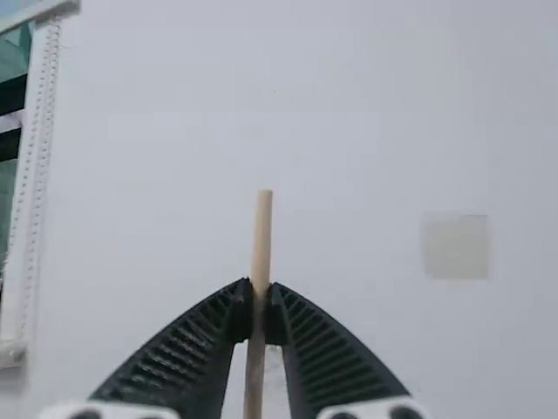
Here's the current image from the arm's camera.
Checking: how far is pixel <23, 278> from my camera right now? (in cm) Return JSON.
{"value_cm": 52.1}
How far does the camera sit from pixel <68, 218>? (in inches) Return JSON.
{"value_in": 20.3}
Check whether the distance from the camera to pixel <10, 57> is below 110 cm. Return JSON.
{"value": true}
